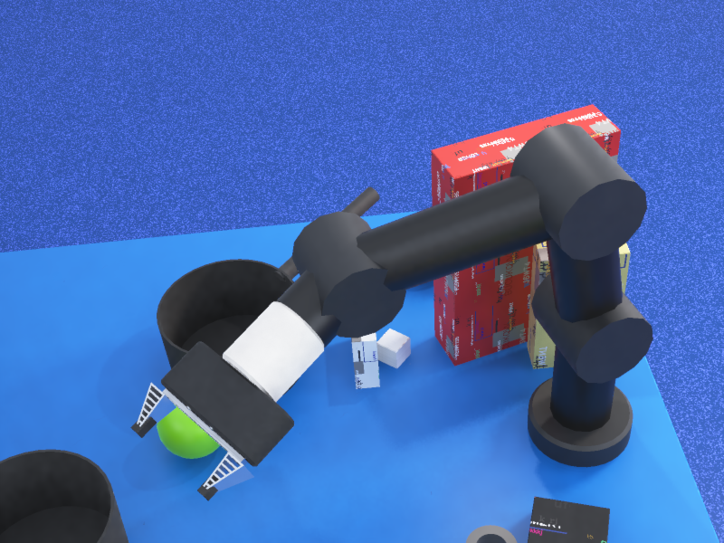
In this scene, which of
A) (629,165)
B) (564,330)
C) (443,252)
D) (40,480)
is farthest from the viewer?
(629,165)

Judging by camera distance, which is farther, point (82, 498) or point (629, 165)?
point (629, 165)

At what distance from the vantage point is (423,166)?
9.523 ft

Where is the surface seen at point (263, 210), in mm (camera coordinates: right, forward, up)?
(-262, 2799, 163)

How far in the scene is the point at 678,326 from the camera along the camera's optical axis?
238.6 centimetres

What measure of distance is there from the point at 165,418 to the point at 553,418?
1.406 feet

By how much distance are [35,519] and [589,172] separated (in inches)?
27.36

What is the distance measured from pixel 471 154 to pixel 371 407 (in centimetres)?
32.5

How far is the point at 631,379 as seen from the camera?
4.081 feet

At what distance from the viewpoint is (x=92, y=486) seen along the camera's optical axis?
3.642 feet

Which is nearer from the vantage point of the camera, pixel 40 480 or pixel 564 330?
pixel 564 330

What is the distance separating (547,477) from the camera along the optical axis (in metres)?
1.146

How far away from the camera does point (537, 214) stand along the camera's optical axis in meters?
0.939

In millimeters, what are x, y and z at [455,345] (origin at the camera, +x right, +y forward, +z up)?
(112, 1253, -88)

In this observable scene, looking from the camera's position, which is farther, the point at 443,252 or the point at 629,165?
the point at 629,165

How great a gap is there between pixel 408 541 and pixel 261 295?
1.273 ft

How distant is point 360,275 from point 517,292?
0.308 meters

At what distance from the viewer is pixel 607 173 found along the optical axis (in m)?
0.903

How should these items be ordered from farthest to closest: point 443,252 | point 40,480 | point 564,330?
1. point 40,480
2. point 564,330
3. point 443,252

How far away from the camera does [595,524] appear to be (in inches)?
41.93

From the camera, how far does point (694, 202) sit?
2716 mm

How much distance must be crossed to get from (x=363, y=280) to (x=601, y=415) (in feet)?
1.074

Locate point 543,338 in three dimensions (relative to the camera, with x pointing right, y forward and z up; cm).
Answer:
(21.3, 123.1, -7.8)
